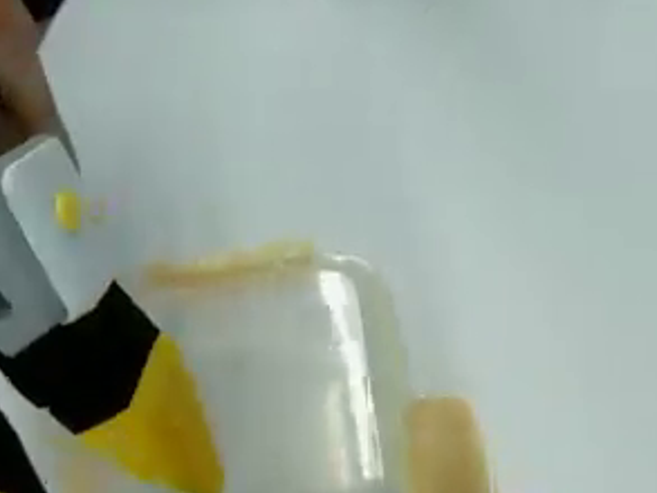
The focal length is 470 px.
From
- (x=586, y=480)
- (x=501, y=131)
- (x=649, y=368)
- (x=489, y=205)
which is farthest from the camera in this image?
(x=501, y=131)

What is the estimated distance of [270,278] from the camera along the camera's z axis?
0.239m

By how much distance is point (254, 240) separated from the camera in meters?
0.251

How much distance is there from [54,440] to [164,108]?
0.231 metres

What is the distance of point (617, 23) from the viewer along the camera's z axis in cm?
34.7

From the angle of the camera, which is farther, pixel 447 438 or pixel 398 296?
pixel 398 296

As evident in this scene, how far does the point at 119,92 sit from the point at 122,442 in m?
0.324

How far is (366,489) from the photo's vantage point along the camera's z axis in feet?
0.598

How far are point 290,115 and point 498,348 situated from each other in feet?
0.625

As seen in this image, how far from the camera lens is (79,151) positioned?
12.12 inches

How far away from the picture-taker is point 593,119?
281 millimetres

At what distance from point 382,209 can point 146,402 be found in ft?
0.618

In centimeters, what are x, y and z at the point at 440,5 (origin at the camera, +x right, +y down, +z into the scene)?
(9.3, -20.7, 36.0)

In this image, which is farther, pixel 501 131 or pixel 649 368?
pixel 501 131

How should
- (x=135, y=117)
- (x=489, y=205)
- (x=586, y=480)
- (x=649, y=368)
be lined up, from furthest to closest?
(x=135, y=117), (x=489, y=205), (x=649, y=368), (x=586, y=480)

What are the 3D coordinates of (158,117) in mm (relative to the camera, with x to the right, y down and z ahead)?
(-120, -93, 314)

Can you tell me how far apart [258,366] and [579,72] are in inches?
12.04

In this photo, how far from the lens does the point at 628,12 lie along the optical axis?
0.360 metres

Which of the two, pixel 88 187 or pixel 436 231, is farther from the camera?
pixel 88 187

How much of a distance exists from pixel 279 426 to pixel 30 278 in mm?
157

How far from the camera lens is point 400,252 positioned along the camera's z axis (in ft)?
0.788

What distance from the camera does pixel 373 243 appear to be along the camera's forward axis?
0.244 m

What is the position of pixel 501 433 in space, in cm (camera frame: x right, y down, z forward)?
(7.6, 8.2, 18.8)
